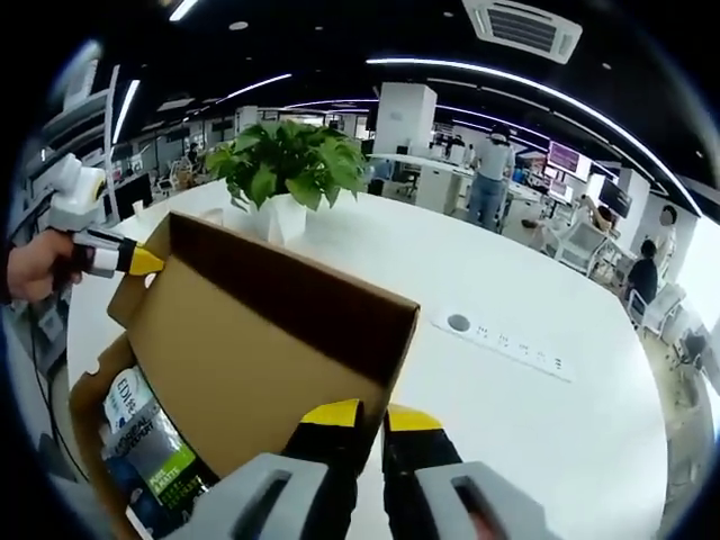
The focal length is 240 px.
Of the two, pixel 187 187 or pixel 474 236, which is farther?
pixel 187 187

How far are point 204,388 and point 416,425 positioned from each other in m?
0.15

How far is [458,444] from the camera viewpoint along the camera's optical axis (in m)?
0.22

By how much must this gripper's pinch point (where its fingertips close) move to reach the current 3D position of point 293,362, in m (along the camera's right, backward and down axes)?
(-0.064, -0.023, -0.007)

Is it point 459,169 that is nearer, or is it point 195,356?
point 195,356

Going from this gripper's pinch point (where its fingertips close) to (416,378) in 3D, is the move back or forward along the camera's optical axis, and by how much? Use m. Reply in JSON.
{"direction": "forward", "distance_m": 0.163}

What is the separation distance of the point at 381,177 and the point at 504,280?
402.3 cm

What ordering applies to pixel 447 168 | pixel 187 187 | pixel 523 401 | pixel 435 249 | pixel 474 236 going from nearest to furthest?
1. pixel 523 401
2. pixel 435 249
3. pixel 474 236
4. pixel 447 168
5. pixel 187 187

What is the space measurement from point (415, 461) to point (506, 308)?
0.45 metres

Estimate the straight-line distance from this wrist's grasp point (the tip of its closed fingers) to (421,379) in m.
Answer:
0.18

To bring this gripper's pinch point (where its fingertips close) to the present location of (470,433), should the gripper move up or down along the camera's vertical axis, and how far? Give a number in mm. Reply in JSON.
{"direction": "down", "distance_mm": 114}

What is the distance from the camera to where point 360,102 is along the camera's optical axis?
465.1 cm

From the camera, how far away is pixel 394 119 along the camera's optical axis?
13.728ft

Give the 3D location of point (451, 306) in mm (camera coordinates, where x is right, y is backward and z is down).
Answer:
(149, -418, 28)

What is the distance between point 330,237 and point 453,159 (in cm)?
501.9

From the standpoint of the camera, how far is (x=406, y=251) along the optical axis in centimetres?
57.3

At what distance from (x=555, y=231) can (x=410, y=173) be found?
290.4 cm

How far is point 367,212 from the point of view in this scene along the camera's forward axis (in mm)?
780

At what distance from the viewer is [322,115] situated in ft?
16.45

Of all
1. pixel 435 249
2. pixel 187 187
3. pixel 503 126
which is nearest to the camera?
pixel 435 249

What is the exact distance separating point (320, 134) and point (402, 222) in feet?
1.31

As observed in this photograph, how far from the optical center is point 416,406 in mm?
258

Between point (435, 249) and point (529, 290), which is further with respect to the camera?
point (435, 249)

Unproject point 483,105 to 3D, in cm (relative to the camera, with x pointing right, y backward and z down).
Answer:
(278.6, -401.8, -462.1)

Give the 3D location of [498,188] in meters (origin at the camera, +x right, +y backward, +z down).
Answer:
(1.389, -2.125, -1.118)

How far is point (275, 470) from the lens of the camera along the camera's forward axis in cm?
5.1

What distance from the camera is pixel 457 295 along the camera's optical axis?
449mm
